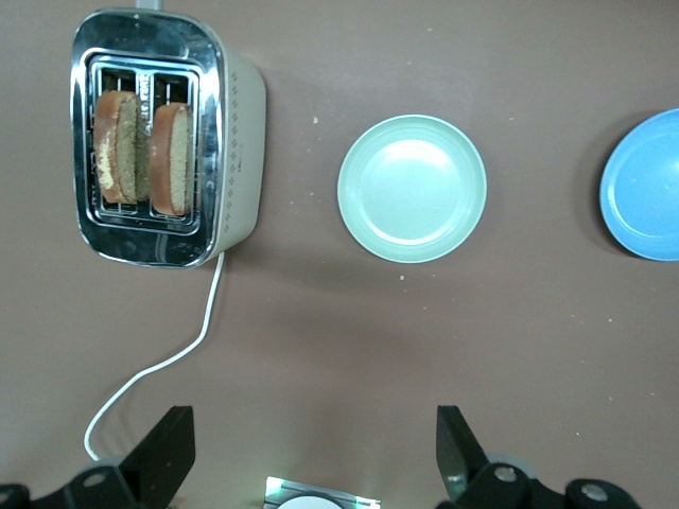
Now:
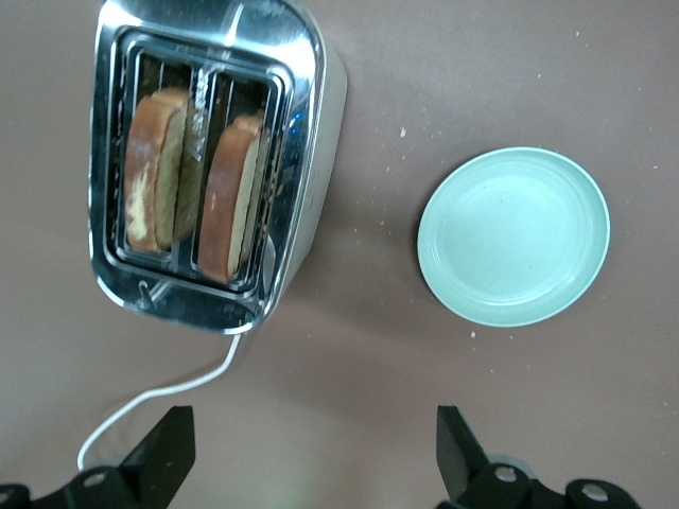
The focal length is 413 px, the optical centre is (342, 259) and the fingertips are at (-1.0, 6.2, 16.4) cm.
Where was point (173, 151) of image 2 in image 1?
[128, 128]
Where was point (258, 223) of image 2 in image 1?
[195, 177]
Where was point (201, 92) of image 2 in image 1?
[144, 90]
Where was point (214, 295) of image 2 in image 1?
[170, 234]
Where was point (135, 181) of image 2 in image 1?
[101, 145]
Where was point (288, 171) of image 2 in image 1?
[208, 134]
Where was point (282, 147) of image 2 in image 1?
[203, 118]
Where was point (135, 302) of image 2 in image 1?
[113, 252]
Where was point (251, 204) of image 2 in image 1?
[188, 163]
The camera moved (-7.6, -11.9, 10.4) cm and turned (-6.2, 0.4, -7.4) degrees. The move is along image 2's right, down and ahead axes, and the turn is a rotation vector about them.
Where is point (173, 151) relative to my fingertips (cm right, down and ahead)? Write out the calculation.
In image 1: (128, 128)
Lens distortion: small
With the camera's turn undone = (128, 128) rotated by (6.2, -0.4, 7.4) degrees = (137, 48)
Shift in y = 48 - 151 = -103 px
Pixels from centre = 48 - 259 = -211 px
Depth = (focal length * move down - pixels from centre * move ahead) / shift = (413 * (-11.9) - (-211) * 10.4) / (-103) = (-4914.7 - (-2194.4)) / (-103) = -2720.3 / (-103) = 26.4 cm
Right of the camera = (x - centre x) * depth / focal length = (173 - 342) * 26.4 / 413 = -10.8 cm
Down from the camera = (y - centre y) * depth / focal length = (151 - 259) * 26.4 / 413 = -6.9 cm
Offset = (right, down, depth) - fingertips = (-10.8, -6.9, 26.4) - (-1.0, 6.2, 16.4) = (-9.8, -13.1, 10.0) cm
Is that point where the fingertips would close? no
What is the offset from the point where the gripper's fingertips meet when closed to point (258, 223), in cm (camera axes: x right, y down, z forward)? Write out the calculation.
In image 1: (195, 177)
Lens distortion: small
With the camera's turn undone = (195, 177) rotated by (6.2, -0.4, 7.4) degrees = (202, 110)
Shift in y = 110 - 223 = -113 px
Pixels from centre = 110 - 259 = -149 px
Depth = (focal length * move down - pixels from centre * move ahead) / shift = (413 * (-11.9) - (-149) * 10.4) / (-113) = (-4914.7 - (-1549.6)) / (-113) = -3365.1 / (-113) = 29.8 cm
Right of the camera = (x - centre x) * depth / focal length = (258 - 342) * 29.8 / 413 = -6.1 cm
Down from the camera = (y - centre y) * depth / focal length = (223 - 259) * 29.8 / 413 = -2.6 cm
Offset = (right, down, depth) - fingertips = (-6.1, -2.6, 29.8) - (-1.0, 6.2, 16.4) = (-5.1, -8.8, 13.4) cm
Is that point where the fingertips would close? no
